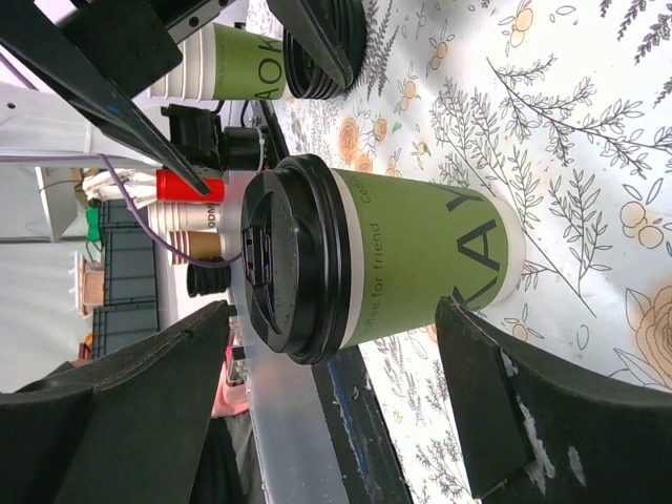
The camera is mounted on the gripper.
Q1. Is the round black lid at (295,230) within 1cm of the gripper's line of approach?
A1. No

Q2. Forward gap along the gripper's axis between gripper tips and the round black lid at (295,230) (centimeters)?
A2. Roughly 1.8cm

